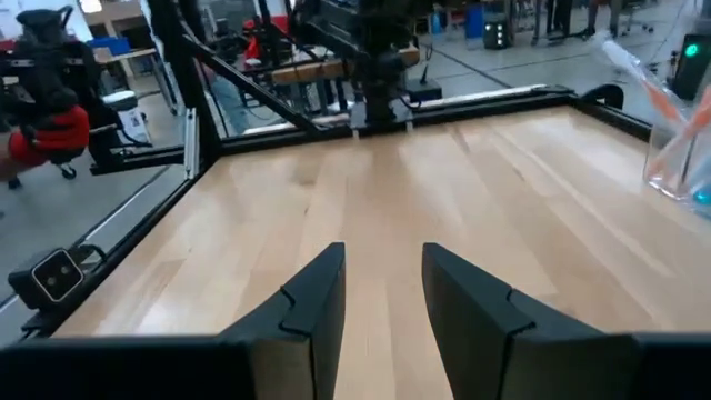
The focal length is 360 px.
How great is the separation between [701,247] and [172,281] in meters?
0.51

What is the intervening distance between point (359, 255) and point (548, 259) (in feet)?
0.59

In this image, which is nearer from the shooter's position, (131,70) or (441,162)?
(441,162)

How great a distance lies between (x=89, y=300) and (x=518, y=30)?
6.55 m

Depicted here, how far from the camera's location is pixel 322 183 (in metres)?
0.56

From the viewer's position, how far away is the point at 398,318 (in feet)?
0.97

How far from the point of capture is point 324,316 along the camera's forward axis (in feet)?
0.22

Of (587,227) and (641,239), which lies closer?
(641,239)

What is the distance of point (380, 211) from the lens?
45.4 cm

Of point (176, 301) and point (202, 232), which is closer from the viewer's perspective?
point (176, 301)

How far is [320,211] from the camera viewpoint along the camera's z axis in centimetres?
47.9

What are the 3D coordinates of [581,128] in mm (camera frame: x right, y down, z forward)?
(372, -113, 585)

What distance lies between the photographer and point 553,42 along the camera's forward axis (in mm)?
5371

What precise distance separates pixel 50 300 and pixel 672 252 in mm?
588

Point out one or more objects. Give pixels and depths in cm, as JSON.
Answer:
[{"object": "station", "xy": [680, 156], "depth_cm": 37.3}]

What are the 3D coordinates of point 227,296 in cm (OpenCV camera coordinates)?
(-12.5, 9.7, 35.5)

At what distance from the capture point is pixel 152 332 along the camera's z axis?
326 millimetres

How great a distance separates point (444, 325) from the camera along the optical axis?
87 mm
